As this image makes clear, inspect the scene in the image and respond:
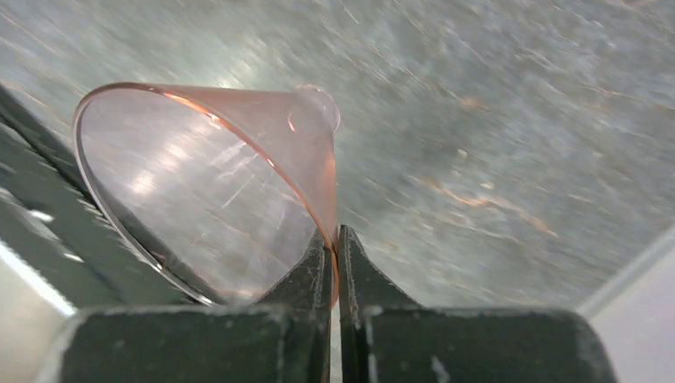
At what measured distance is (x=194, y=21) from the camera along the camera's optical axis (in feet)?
1.418

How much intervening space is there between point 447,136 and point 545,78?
0.124m

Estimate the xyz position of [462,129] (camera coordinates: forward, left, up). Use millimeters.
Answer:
(433, -143, 70)

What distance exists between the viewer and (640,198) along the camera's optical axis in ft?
1.418

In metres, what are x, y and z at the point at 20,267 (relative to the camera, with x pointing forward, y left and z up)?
(0.475, 0.394, -0.094)

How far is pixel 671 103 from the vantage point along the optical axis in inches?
16.46

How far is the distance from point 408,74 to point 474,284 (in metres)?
0.257

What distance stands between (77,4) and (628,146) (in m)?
0.650

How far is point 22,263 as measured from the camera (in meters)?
0.474

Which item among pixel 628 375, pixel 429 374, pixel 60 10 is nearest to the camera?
pixel 429 374

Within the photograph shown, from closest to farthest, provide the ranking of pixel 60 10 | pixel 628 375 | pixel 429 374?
1. pixel 429 374
2. pixel 628 375
3. pixel 60 10

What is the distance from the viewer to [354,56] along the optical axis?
42.8cm

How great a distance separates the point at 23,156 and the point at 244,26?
1.019 feet

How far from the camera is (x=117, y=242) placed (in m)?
0.467

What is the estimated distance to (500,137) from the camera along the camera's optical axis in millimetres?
432

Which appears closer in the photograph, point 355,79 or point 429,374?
point 429,374

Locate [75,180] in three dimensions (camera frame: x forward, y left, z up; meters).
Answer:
(0.463, 0.318, 0.013)

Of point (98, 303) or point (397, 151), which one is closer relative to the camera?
point (397, 151)

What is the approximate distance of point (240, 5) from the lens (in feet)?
1.403

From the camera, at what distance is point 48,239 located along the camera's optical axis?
468 millimetres

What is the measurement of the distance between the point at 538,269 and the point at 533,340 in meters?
0.478

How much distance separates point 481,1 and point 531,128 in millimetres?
151

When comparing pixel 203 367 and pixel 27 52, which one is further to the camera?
pixel 27 52
